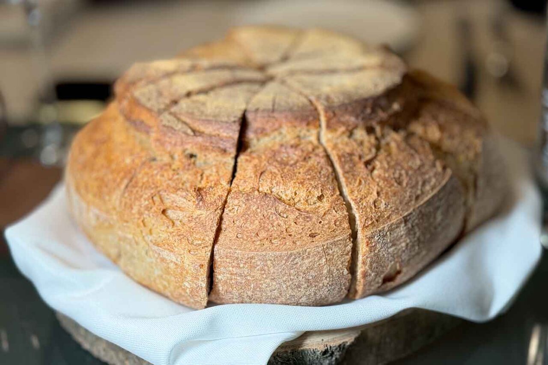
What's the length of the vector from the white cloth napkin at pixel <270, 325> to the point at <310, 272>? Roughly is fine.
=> 4 centimeters.
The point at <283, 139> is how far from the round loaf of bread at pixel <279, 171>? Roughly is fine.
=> 3 centimeters.
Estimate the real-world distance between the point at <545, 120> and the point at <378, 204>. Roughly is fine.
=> 20 centimeters.
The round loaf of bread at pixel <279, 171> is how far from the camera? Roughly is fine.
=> 64 centimeters.
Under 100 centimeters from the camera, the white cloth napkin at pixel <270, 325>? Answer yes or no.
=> Yes.
